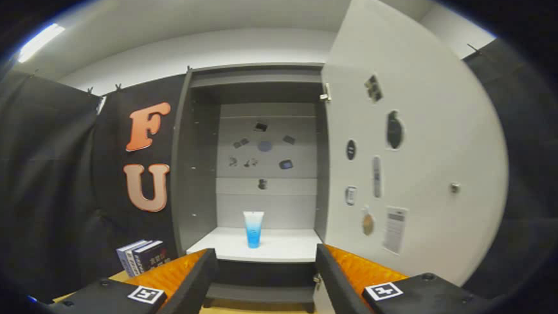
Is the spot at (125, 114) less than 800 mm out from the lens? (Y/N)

N

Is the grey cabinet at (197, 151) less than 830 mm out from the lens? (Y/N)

Y

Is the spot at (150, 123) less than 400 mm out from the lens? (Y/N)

N

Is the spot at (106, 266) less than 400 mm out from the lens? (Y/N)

N

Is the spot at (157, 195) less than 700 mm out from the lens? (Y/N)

N

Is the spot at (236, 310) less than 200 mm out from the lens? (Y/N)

N

